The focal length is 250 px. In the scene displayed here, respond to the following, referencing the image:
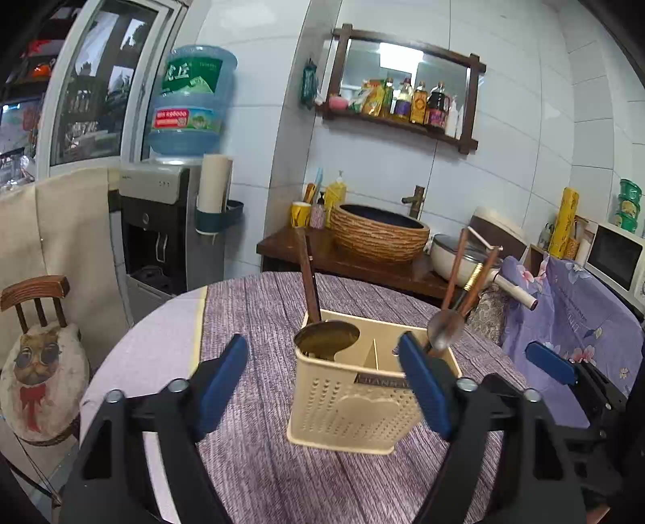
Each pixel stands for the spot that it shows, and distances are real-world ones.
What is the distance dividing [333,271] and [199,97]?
698mm

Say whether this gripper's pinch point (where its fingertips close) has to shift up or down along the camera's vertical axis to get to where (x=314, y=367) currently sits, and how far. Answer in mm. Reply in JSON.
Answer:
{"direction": "down", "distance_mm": 37}

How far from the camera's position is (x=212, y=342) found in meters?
0.358

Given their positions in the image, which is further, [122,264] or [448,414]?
[122,264]

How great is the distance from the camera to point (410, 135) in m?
0.972

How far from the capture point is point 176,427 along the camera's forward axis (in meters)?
0.051

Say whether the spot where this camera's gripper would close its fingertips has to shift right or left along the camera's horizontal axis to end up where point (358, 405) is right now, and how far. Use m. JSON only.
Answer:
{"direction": "right", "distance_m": 0.031}

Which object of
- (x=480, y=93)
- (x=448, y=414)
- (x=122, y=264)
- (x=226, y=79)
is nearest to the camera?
(x=448, y=414)

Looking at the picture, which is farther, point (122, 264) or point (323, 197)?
point (323, 197)

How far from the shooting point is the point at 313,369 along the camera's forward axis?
17.5 cm

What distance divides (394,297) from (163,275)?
78.7 cm

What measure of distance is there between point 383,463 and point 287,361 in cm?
20.7

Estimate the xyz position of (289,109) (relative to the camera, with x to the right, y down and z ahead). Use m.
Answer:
(-0.120, -0.569, 0.734)

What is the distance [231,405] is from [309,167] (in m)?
1.091

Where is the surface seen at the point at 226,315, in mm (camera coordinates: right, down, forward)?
(-176, 81, 423)

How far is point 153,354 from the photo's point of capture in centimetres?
29.2

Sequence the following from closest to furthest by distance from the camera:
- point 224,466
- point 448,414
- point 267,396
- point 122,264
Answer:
point 448,414 < point 224,466 < point 267,396 < point 122,264

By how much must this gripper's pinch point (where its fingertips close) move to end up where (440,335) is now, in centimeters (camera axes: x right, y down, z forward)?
(10.9, 2.5, 7.5)

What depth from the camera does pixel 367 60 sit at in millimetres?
860

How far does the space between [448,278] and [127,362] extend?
34.67 inches

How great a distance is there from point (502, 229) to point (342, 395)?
98.9 centimetres

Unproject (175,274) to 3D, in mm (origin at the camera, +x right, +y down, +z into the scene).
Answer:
(-467, 13, 685)

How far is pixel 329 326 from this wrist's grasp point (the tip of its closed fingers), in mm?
30

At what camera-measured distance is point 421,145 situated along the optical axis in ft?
3.211

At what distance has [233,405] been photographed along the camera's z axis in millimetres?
262

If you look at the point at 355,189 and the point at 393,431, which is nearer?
the point at 393,431

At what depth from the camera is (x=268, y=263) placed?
90.0 cm
